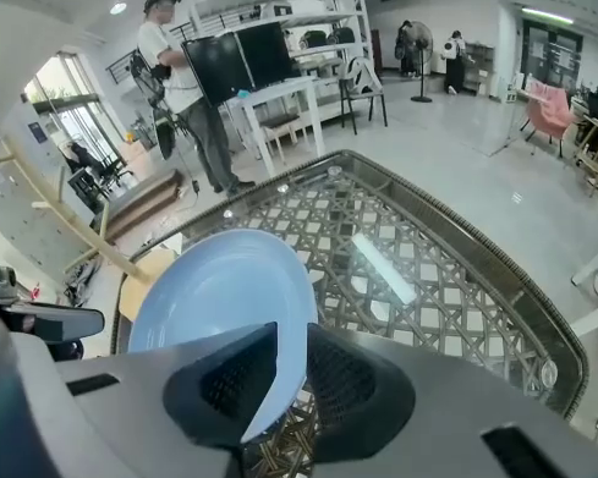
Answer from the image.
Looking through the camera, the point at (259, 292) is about 213mm away.
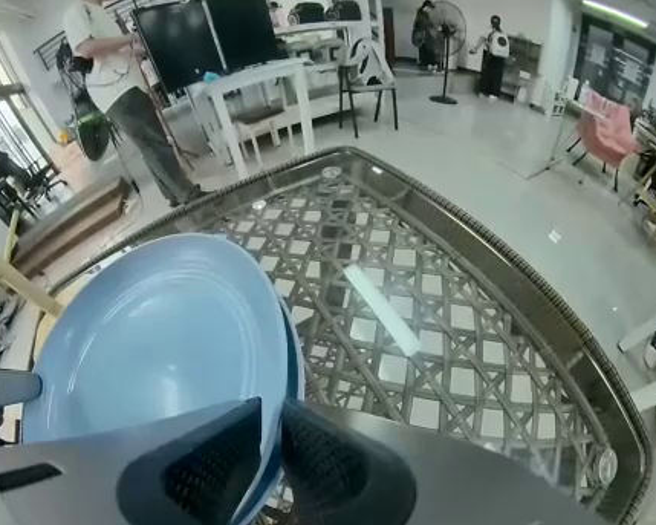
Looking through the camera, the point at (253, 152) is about 1971mm away.
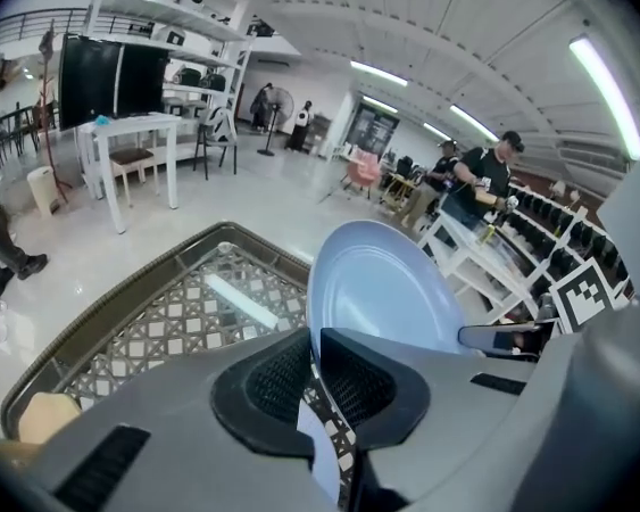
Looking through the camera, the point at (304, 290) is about 354mm away.
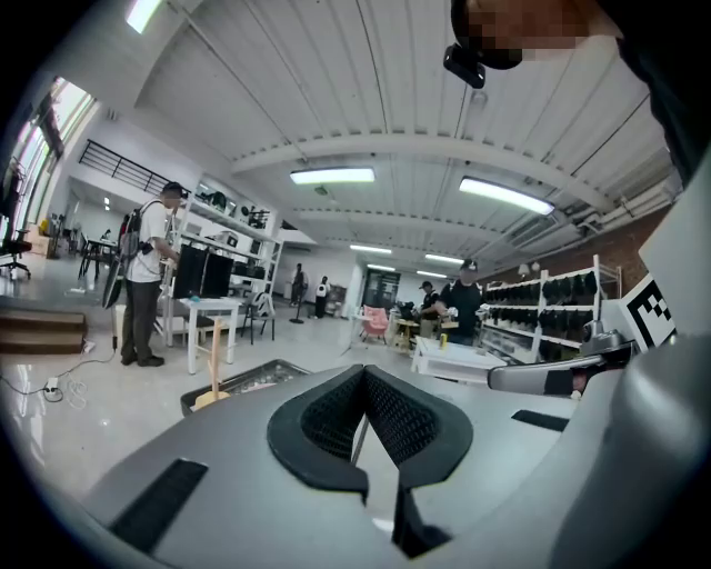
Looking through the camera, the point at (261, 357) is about 2013mm away.
